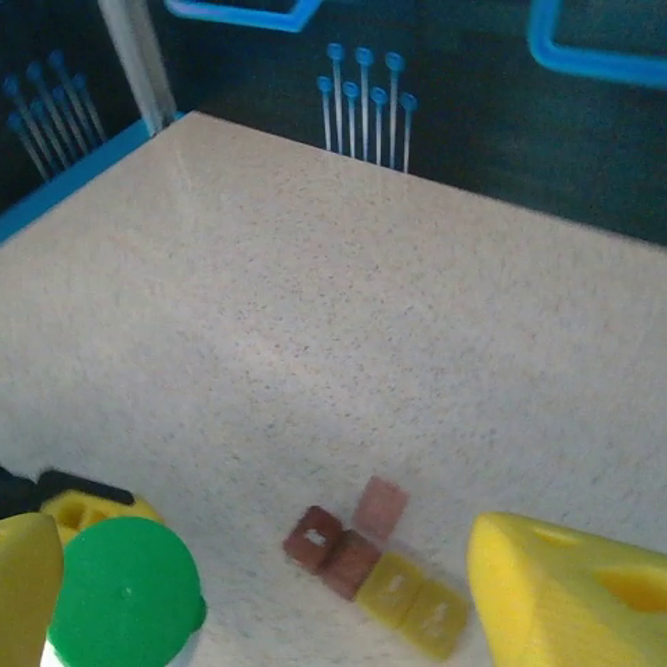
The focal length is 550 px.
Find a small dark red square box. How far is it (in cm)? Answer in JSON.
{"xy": [316, 534], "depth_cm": 36.2}
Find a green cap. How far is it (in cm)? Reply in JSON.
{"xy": [131, 605], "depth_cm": 13.2}
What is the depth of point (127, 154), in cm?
79.0
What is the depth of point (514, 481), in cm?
38.4
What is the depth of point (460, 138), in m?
0.555
